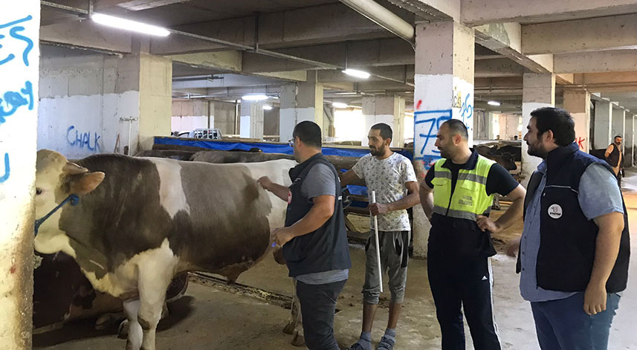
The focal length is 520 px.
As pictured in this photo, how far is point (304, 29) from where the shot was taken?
10.1 metres

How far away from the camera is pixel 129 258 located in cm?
347

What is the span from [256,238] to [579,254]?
2542 mm

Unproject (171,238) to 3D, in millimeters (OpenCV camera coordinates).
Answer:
(-1038, 446, 3654)

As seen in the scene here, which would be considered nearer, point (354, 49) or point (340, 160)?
point (340, 160)

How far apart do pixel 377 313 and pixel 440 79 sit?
147 inches

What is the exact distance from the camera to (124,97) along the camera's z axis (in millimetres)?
11875

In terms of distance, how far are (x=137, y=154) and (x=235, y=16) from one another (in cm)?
358

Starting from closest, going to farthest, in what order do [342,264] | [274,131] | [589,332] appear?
[589,332], [342,264], [274,131]

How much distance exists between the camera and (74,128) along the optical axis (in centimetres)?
1297

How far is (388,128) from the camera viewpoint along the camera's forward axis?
4.27 m

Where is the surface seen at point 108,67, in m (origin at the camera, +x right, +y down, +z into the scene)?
(-4.96, -2.54, 12.23)

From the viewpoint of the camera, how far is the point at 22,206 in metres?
1.99

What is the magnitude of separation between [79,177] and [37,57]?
1399 millimetres

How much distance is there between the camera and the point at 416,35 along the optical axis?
761 centimetres

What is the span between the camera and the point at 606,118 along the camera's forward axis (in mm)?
22922

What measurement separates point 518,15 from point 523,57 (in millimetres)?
3484

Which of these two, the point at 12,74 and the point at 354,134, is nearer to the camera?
the point at 12,74

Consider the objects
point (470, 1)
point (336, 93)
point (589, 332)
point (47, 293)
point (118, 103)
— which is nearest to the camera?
point (589, 332)

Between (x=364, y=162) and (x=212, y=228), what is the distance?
4.72 ft

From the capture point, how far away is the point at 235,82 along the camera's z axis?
20234 mm

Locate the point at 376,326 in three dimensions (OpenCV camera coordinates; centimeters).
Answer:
(53, 138, 471)
